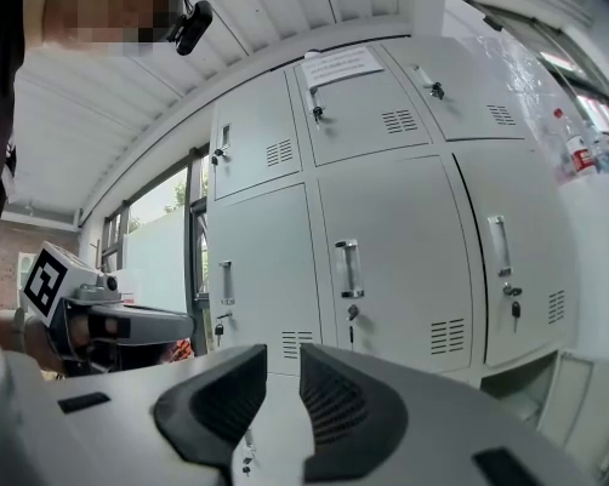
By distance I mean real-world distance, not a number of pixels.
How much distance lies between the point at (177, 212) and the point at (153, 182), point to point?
88 centimetres.
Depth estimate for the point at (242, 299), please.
40 centimetres.
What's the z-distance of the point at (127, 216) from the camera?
216 centimetres.
